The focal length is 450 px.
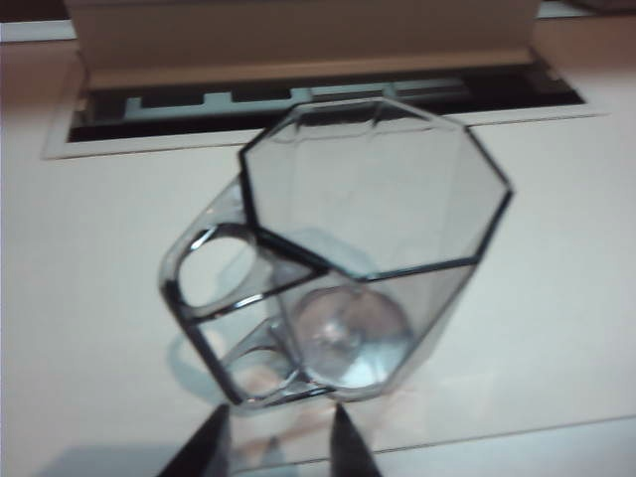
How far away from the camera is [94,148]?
29.4 centimetres

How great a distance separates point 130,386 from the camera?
0.638 feet

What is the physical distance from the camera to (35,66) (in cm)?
35.4

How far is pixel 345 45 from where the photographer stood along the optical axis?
37.1cm

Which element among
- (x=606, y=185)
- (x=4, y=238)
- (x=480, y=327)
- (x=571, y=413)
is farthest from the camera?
(x=606, y=185)

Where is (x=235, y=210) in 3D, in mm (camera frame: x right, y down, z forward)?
(-26, -8, 127)

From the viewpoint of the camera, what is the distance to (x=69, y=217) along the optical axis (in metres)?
0.26

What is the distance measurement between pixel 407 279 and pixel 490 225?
0.04 m

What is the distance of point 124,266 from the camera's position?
0.769ft

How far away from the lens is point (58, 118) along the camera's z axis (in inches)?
12.28

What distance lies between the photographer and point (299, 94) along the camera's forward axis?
34.7 cm

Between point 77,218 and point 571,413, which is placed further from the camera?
point 77,218

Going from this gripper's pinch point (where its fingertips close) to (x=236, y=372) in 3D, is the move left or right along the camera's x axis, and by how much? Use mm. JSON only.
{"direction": "left", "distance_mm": 31}

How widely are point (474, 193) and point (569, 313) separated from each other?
0.12m

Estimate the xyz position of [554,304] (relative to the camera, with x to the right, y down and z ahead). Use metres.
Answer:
(0.116, 0.033, 0.231)

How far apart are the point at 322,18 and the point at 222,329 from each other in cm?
26.1

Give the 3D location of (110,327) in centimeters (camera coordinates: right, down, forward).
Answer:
(-10.1, 4.1, 21.2)

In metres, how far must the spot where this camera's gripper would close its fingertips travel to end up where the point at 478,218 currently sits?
0.09

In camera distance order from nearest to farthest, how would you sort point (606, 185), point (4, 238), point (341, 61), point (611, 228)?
1. point (4, 238)
2. point (611, 228)
3. point (606, 185)
4. point (341, 61)

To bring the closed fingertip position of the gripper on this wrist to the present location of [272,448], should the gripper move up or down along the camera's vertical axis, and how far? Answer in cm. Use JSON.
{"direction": "down", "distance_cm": 4.5}

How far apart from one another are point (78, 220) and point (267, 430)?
16.1cm

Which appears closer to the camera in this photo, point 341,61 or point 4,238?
point 4,238

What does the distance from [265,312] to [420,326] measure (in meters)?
0.10

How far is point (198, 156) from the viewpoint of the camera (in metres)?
0.29

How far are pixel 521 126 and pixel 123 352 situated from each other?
0.30 metres

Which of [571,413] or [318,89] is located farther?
[318,89]

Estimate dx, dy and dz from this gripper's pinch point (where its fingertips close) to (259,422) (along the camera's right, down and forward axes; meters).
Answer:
(-0.018, 0.038, 0.092)
